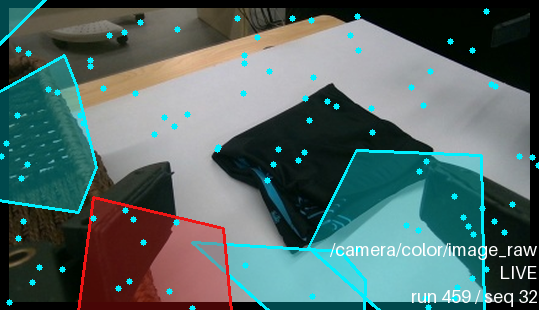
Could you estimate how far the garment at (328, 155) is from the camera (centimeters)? 29.4 centimetres.
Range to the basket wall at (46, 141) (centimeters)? 25.2 centimetres.
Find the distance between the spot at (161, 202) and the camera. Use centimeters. 8.0 centimetres.
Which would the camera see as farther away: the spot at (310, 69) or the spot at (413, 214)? The spot at (310, 69).
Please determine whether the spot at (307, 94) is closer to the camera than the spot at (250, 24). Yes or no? Yes.
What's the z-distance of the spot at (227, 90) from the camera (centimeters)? 40.0 centimetres.
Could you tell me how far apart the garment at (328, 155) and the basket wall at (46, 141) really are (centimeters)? 28.1 centimetres.
